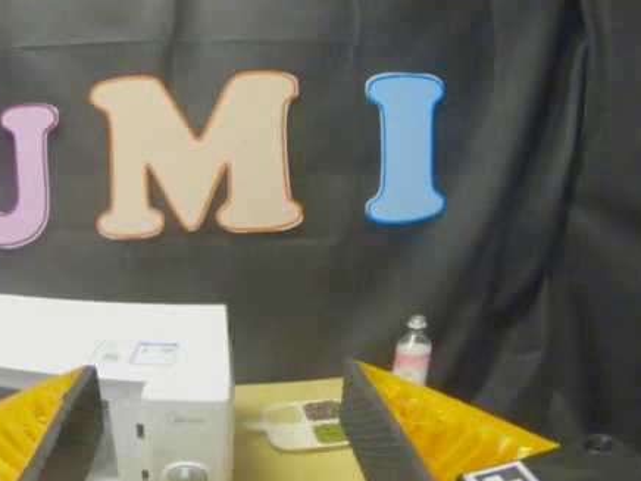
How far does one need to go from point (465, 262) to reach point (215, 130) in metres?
0.575

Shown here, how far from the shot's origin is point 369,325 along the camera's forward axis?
93.2 centimetres

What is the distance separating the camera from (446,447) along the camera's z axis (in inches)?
4.36

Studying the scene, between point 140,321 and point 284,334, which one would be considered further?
point 284,334

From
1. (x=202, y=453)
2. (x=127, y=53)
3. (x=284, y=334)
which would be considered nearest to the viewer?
(x=202, y=453)

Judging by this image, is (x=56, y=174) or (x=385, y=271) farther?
(x=385, y=271)

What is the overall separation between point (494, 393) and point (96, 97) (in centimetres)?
114.5

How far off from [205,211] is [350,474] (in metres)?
0.567

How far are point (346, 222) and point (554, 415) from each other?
79.0 cm

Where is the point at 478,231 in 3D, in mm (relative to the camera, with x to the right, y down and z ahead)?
(325, -10, 920)

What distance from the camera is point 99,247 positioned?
0.783 meters

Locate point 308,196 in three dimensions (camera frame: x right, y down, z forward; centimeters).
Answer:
(-2.2, -9.1, 85.5)

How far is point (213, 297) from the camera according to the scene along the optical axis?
85.2 cm

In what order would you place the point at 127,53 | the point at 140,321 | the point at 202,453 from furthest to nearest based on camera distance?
the point at 127,53 > the point at 140,321 > the point at 202,453

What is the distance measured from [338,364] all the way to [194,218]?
0.442 m

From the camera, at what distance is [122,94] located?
739mm

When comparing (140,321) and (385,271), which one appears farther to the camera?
(385,271)

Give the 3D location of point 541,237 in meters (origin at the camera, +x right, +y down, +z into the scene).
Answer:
(0.498, 0.012, 0.964)

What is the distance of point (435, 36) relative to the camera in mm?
849

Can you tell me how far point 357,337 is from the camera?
0.931m

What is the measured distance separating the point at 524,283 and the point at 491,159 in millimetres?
319

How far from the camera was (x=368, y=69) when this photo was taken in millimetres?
837

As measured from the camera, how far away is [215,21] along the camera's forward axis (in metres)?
0.760
